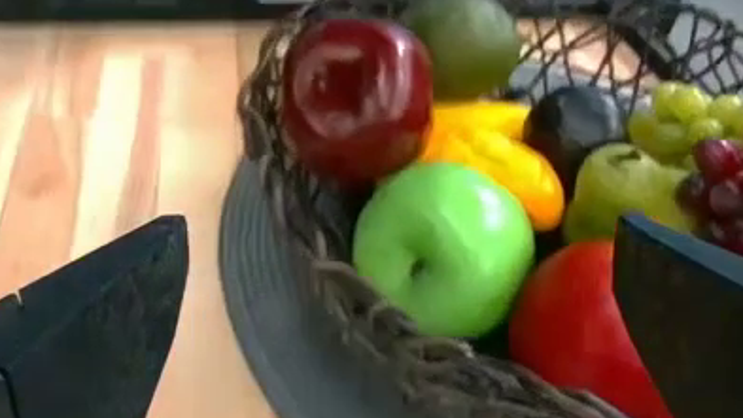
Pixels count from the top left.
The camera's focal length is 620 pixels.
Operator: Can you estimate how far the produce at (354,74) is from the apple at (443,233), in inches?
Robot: About 3.2 inches.
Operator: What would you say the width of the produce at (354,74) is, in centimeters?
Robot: About 6.8 centimeters.
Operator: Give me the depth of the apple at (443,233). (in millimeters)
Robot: About 255 millimeters.
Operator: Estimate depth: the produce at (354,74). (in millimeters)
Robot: About 280 millimeters.
